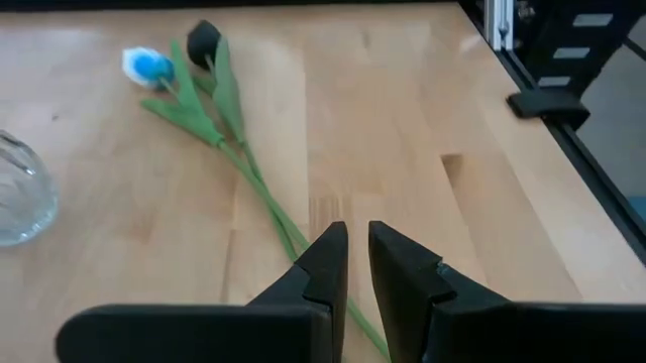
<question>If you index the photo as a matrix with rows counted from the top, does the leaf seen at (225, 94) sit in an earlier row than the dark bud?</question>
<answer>no</answer>
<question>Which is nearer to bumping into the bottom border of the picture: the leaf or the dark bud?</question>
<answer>the leaf</answer>
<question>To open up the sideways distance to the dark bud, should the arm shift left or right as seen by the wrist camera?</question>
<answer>right</answer>
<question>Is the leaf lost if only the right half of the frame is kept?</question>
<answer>yes</answer>
